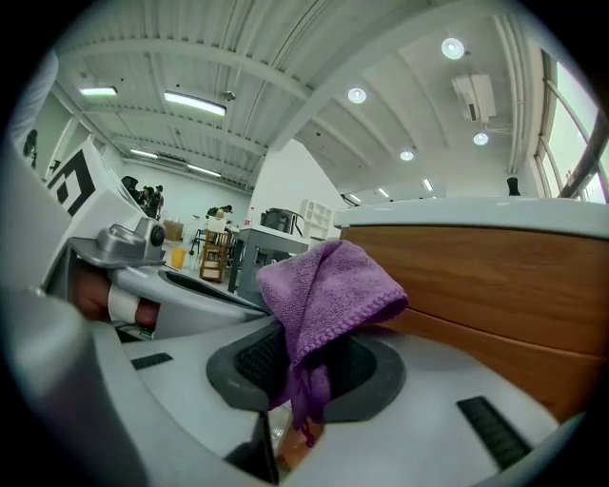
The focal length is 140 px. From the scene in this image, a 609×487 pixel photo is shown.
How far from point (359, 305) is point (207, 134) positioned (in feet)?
13.57

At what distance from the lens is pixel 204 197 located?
14.589 ft

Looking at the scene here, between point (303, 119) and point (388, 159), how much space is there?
540.6cm

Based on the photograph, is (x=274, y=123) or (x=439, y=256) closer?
(x=439, y=256)

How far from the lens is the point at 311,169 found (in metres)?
4.05

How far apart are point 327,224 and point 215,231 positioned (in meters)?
3.38

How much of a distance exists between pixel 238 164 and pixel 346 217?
4.98m

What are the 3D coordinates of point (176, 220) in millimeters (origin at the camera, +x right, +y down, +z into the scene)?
(-4580, -891, 3969)

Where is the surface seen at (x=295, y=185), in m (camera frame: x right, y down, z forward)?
(-0.320, -1.633, 3.687)

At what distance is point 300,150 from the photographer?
12.273 ft

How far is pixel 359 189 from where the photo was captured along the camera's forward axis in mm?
6241

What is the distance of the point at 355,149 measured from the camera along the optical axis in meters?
5.21

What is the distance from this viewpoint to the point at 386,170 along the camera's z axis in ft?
17.70

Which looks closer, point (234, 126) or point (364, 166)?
point (234, 126)

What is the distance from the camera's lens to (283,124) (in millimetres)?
2266

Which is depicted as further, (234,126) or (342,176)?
(342,176)

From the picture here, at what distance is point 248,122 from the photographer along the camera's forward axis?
2252mm

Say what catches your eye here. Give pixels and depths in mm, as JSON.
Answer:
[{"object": "cloth", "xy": [324, 285], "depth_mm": 89}]
